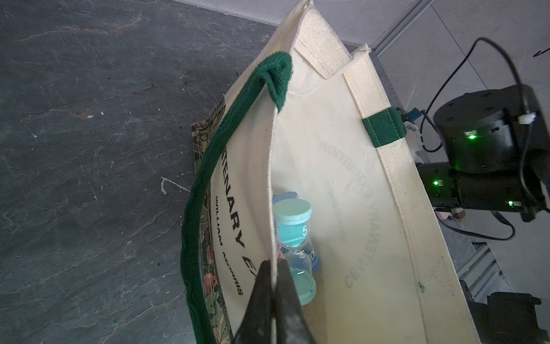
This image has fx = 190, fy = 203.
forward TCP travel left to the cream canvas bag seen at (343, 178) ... 6.2 in
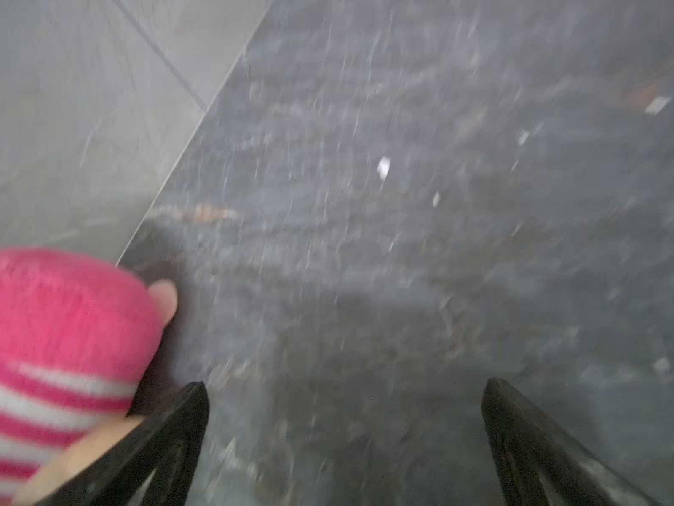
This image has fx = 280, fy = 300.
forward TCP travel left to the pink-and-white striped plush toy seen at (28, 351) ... 0.7 in
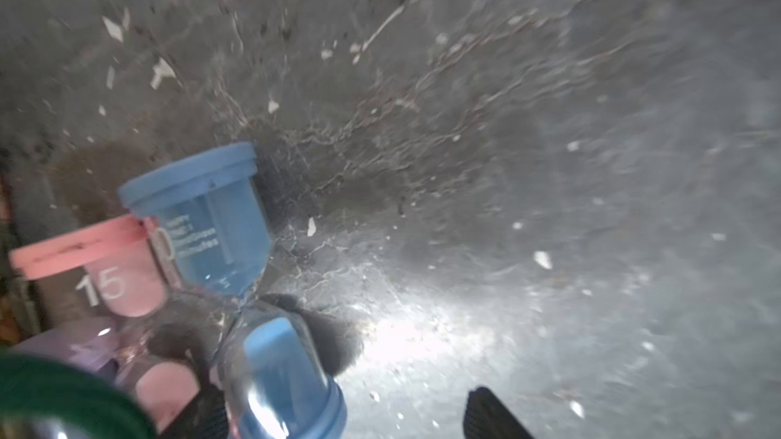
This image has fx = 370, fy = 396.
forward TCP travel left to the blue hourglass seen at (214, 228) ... 1.4 in
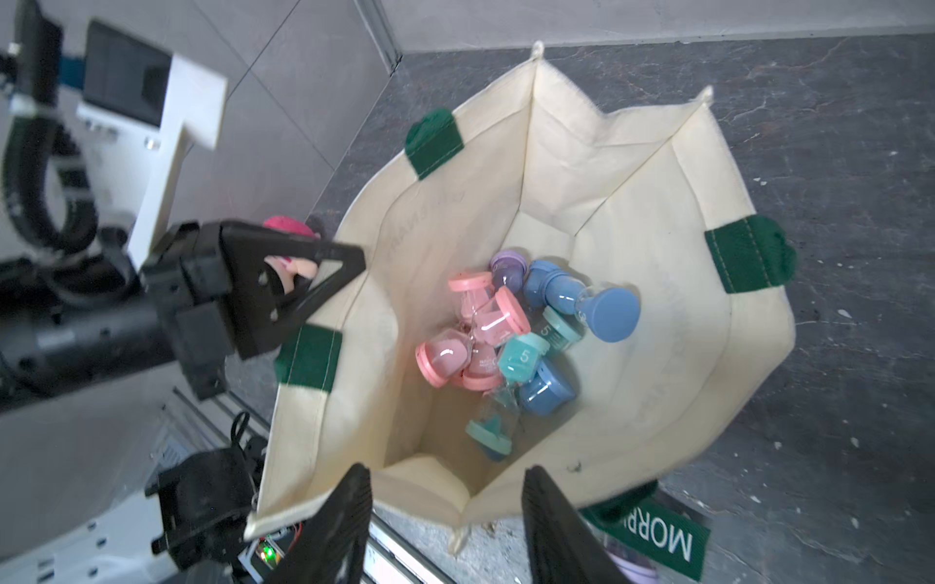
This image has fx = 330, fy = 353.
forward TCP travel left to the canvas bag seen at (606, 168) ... 7.4 in
